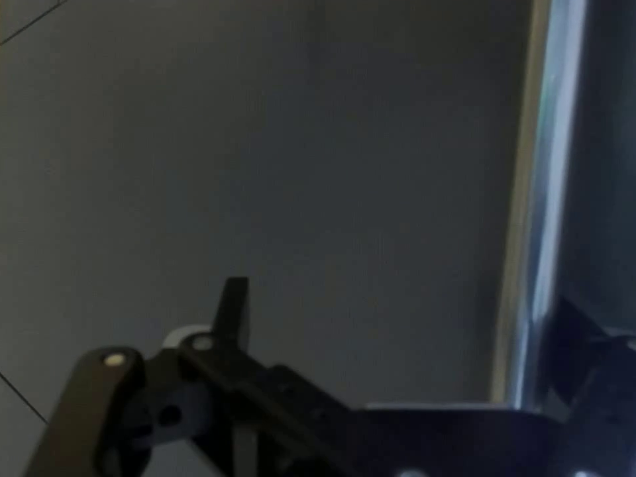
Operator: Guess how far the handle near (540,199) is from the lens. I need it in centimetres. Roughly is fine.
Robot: about 14 centimetres
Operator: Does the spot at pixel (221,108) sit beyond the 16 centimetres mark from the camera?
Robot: yes
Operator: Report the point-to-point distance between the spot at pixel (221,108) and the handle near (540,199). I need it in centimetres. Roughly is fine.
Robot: about 20 centimetres
